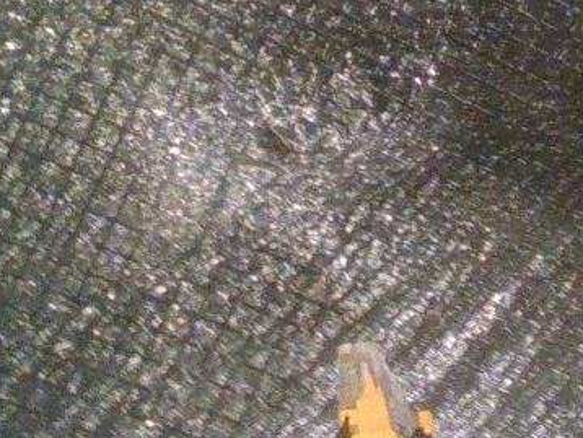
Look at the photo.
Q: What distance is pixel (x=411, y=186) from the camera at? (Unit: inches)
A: 12.7 in
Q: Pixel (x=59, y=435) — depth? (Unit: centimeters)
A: 31.1 cm
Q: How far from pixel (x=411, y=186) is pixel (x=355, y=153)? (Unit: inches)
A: 0.8 in
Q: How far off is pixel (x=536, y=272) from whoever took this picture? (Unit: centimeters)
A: 32.8 cm
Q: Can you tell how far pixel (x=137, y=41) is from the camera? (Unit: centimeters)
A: 31.1 cm
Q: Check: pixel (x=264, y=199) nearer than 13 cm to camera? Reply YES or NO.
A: NO
